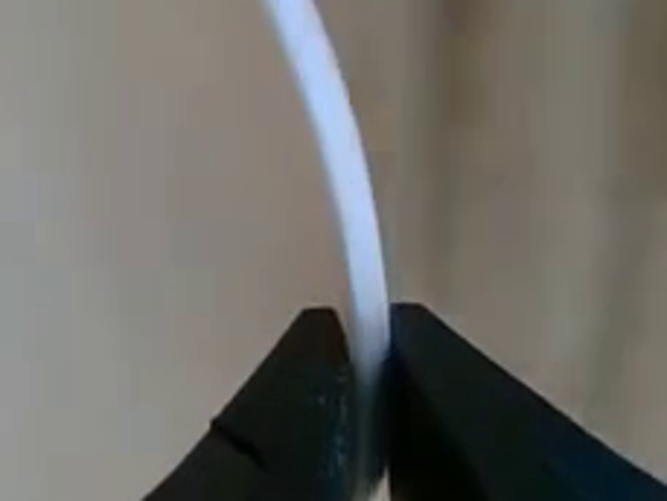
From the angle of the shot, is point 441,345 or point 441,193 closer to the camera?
point 441,345

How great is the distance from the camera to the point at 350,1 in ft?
0.700

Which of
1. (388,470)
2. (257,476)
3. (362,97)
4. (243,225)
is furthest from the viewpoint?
(362,97)

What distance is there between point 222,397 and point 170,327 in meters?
0.012

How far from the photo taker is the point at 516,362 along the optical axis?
0.246 m

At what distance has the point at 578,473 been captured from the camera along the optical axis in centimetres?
7.0

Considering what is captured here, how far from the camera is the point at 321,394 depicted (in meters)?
0.082

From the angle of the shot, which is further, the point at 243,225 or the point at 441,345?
the point at 243,225

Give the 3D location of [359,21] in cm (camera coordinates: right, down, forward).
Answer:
(0.6, -5.3, 21.5)

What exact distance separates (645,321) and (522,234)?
0.132 ft

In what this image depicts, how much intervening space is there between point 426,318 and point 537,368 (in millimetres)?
151

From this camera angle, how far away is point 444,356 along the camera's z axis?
93mm

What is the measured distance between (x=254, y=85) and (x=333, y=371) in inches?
1.63

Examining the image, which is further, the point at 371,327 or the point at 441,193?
the point at 441,193

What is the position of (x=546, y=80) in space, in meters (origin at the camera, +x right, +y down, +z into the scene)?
(0.050, -0.040, 0.223)

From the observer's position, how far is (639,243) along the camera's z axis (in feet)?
0.782

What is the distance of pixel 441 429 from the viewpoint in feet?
0.254

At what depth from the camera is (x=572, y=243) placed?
9.33 inches

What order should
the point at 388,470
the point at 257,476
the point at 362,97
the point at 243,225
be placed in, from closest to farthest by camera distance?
the point at 257,476
the point at 388,470
the point at 243,225
the point at 362,97

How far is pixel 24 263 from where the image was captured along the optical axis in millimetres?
138

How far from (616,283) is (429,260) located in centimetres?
4.8

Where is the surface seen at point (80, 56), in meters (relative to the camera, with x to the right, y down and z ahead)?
(-0.034, -0.026, 0.124)

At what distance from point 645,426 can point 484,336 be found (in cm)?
5.1
